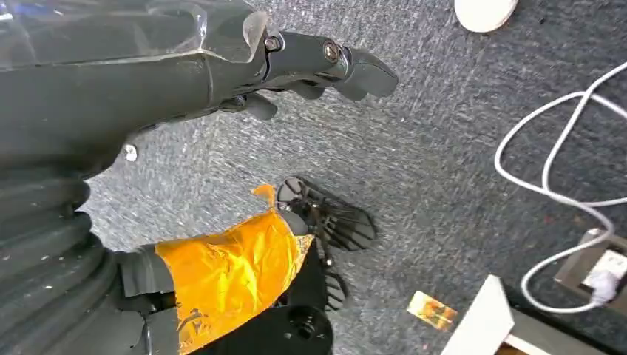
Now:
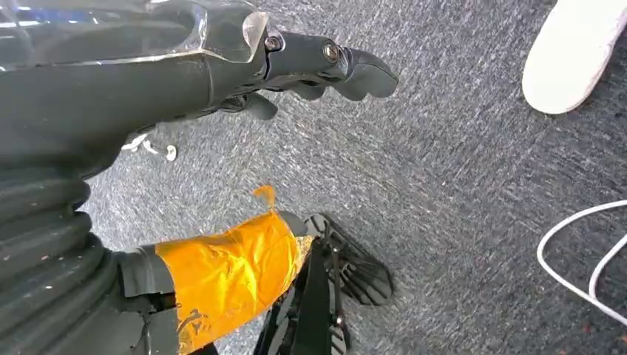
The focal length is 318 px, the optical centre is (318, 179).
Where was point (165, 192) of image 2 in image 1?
[135, 194]
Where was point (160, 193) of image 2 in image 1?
[129, 196]
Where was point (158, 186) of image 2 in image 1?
[125, 189]
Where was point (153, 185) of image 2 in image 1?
[120, 190]
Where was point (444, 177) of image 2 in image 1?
[401, 114]
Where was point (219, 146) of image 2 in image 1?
[179, 135]
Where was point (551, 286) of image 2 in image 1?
[513, 190]
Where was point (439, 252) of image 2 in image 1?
[411, 185]
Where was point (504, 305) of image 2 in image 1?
[476, 218]
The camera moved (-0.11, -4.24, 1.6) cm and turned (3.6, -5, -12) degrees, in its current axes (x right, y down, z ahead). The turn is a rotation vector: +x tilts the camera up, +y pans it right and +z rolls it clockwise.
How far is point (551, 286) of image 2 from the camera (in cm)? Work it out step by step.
Match in image 1: (513, 190)
Lens distortion: small
Without the rotation = (513, 190) rotated by (-3.6, 5, 12) degrees = (546, 257)
Shift in y = 257 - 286 = -29 px
Pixels from centre = 257 - 179 = 78 px
Depth = (focal length * move down - pixels from centre * move ahead) / shift = (318 * (-4.24) - 78 * 1.6) / (-29) = (-1348.32 - 124.8) / (-29) = -1473.12 / (-29) = 50.8 cm
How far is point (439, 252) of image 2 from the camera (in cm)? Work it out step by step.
Match in image 1: (411, 185)
Lens distortion: small
Without the rotation = (411, 185) rotated by (-3.6, 5, 12) degrees = (437, 228)
Shift in y = 228 - 252 = -24 px
Pixels from centre = 228 - 179 = 49 px
Depth = (focal length * move down - pixels from centre * move ahead) / shift = (318 * (-4.24) - 49 * 1.6) / (-24) = (-1348.32 - 78.4) / (-24) = -1426.72 / (-24) = 59.4 cm
